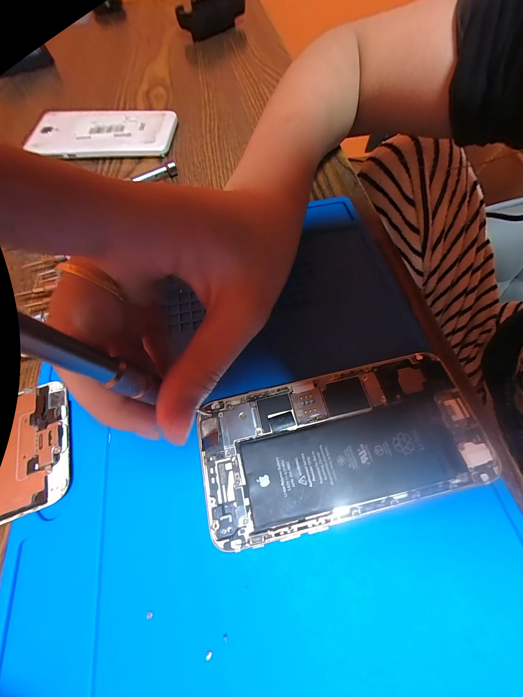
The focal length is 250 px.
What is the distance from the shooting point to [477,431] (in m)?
0.123

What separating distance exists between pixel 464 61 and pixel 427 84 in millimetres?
21

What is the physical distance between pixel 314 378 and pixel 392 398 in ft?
0.137

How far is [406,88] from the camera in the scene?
0.174 m

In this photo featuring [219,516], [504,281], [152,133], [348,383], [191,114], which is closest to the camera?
[219,516]

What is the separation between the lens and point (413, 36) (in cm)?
16.6

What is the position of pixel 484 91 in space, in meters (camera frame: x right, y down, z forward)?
(0.132, -0.151, 0.148)

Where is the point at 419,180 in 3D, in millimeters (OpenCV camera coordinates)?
(157, -167, 249)

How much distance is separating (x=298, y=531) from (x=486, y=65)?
0.269 m

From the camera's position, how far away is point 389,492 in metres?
0.115

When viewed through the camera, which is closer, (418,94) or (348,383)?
(348,383)

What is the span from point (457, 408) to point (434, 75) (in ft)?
0.693

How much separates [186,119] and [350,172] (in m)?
0.196

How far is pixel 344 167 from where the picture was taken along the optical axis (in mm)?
231

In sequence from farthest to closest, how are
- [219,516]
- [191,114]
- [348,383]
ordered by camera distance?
[191,114]
[348,383]
[219,516]

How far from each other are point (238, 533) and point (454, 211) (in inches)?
13.34

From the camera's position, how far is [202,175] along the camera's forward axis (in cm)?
23.2

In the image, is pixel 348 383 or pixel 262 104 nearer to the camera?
pixel 348 383

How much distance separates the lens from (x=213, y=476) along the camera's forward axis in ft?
0.402

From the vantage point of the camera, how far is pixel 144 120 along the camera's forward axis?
0.258 metres

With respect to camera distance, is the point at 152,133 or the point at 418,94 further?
the point at 152,133

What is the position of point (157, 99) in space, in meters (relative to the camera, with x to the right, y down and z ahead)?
(-0.127, -0.306, 0.308)

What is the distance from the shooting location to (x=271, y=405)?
13.4cm
